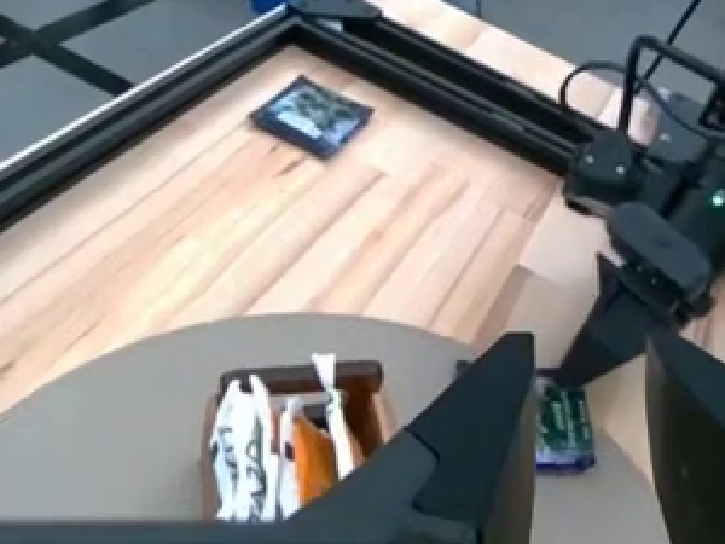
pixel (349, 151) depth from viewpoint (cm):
57
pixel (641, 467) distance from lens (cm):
42
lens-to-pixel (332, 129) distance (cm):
58
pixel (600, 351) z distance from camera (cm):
42
